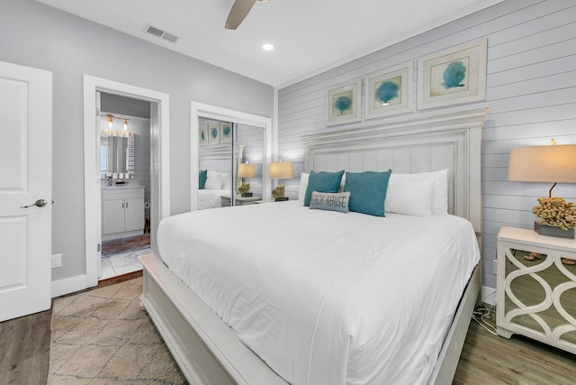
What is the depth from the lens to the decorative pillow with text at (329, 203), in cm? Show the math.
Opposite edges: (310, 199), (349, 202)
Real size across the view ≈ 36.6 cm
Size in pixels = √((349 − 310)² + (202 − 199)²) = 39 px
Focal length ≈ 260 px
Depth = focal length × real size ÷ size in pixels = 260 × 36.6 ÷ 39 = 244.0 cm
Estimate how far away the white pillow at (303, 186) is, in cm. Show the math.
Opposite edges: (307, 172), (302, 204)
Real size across the view ≈ 40.0 cm
Size in pixels = √((307 − 302)² + (204 − 172)²) = 32 px
Depth = focal length × real size ÷ size in pixels = 260 × 40.0 ÷ 32 = 325.0 cm
